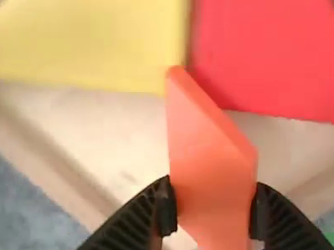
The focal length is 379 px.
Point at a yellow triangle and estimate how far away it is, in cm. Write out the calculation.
Location: (99, 15)
Edge pixels: (5, 0), (186, 14)
Span in the image = √((186 - 5)² + (14 - 0)²) = 182 px
True span ≈ 5.0 cm
Depth = focal length · true span / span in the image = 379 · 5.0 / 182 = 10.4 cm
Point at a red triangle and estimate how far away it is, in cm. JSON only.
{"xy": [283, 41], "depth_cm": 10.7}
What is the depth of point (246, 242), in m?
0.109
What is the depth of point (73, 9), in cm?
10.5
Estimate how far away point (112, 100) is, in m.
0.122
